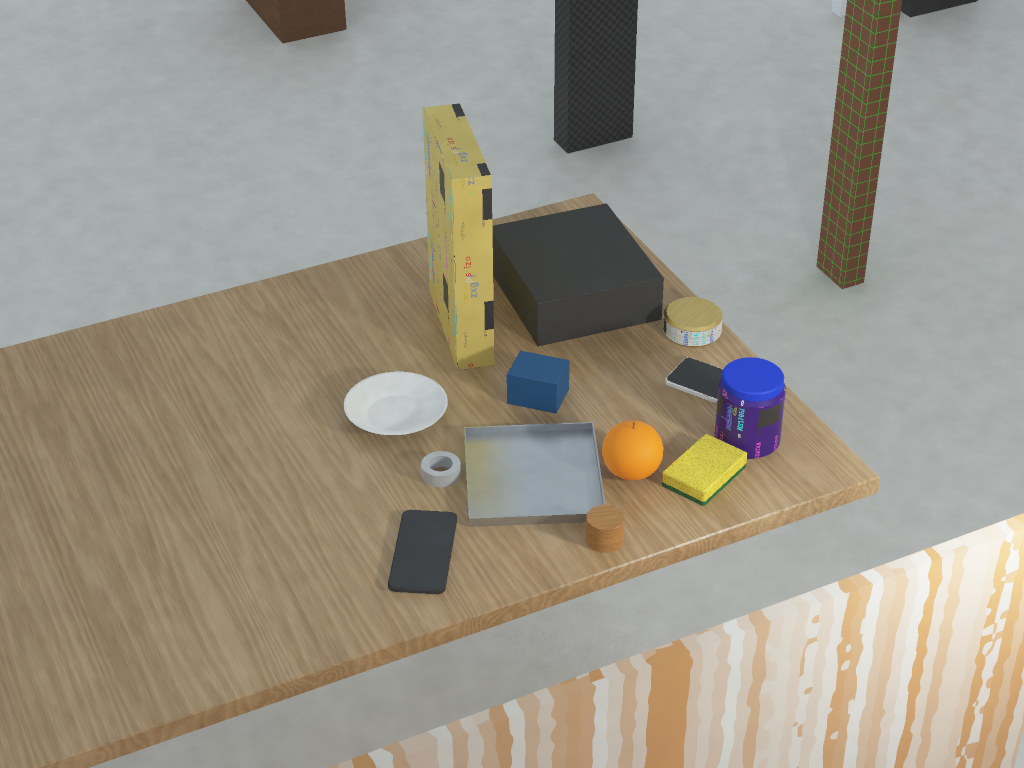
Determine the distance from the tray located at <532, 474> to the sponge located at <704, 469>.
about 0.22 meters

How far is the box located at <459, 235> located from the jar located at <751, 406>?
about 0.45 meters

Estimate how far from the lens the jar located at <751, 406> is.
about 2.33 meters

